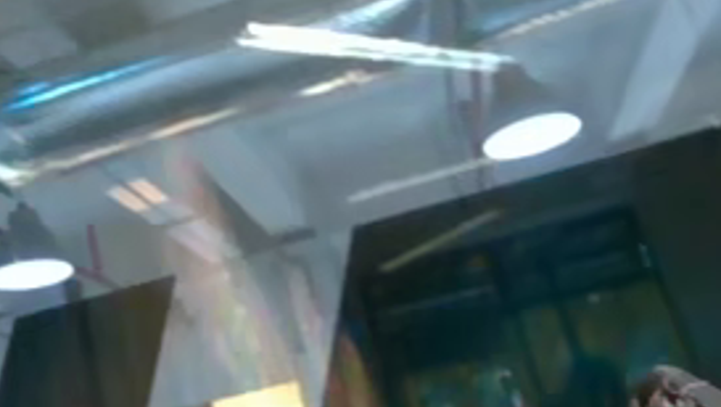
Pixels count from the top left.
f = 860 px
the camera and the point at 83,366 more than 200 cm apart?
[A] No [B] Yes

[A]

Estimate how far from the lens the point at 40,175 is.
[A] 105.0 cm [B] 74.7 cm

[A]

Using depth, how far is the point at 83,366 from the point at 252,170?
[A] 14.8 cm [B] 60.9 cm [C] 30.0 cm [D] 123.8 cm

[C]

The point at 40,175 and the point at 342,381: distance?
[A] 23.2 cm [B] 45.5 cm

[B]

